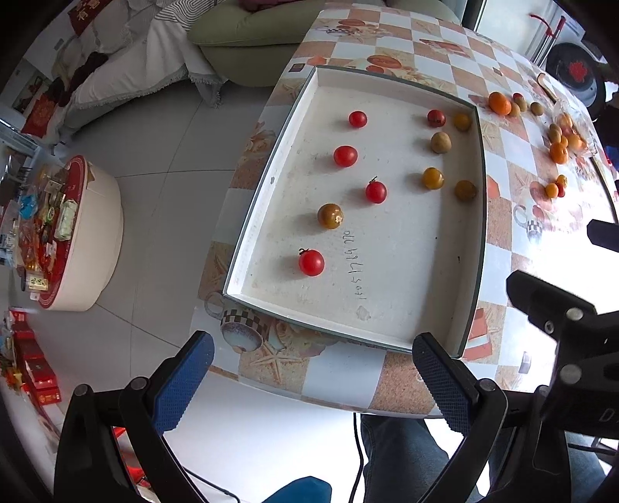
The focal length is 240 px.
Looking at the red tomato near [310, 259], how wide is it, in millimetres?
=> 21 mm.
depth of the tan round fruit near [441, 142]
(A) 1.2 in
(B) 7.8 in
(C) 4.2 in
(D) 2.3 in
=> B
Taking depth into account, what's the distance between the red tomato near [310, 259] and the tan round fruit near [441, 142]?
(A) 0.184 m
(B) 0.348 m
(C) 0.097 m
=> A
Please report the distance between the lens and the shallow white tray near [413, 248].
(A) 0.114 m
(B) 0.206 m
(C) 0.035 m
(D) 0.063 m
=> B
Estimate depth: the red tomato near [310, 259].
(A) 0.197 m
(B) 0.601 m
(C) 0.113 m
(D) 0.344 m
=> A
